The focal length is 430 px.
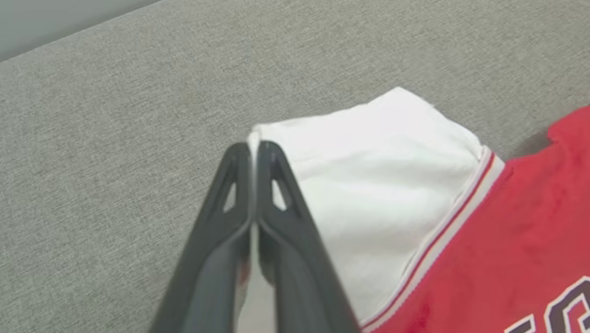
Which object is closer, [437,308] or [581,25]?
[437,308]

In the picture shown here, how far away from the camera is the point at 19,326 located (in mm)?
195

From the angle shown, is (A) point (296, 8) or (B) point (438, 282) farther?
(A) point (296, 8)

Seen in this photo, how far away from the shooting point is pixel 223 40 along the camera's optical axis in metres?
0.284

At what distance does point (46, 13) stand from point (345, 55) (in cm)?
36.9

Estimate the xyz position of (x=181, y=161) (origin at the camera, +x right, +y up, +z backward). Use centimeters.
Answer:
(-6.5, 0.3, -24.0)

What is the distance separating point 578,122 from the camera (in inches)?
10.64

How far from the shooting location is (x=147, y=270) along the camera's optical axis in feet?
0.702

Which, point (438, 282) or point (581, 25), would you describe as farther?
point (581, 25)

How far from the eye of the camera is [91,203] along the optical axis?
0.223 m

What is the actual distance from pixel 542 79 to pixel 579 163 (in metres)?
0.067

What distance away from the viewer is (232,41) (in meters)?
0.285

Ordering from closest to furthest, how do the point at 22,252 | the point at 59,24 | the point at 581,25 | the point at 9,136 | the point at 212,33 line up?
the point at 22,252 → the point at 9,136 → the point at 212,33 → the point at 581,25 → the point at 59,24

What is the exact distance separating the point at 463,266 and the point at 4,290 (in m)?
0.233

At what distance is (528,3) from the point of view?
333 mm

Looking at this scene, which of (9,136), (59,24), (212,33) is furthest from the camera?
(59,24)

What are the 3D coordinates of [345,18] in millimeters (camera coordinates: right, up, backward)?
(35, 105, -304)

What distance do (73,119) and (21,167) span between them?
0.040 m

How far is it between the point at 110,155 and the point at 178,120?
0.146 ft

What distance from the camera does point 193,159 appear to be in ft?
0.794

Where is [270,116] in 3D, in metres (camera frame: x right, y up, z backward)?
(-0.015, 0.030, -0.261)

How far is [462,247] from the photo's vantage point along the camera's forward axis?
0.774 ft

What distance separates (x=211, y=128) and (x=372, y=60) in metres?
0.117
